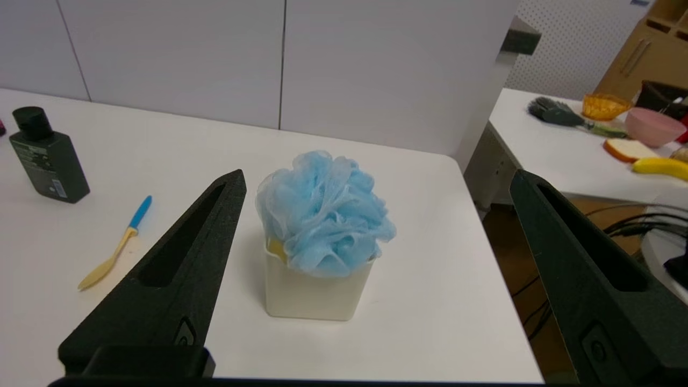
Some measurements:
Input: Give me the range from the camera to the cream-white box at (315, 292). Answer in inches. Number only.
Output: 15.3
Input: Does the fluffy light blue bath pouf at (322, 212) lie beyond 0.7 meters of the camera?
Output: no
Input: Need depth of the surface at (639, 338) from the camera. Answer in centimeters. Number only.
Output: 6.2
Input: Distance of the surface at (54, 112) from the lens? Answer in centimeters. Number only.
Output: 68.6
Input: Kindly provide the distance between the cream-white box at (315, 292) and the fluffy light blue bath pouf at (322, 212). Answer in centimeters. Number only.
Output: 11.8
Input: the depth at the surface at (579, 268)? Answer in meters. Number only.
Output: 0.081
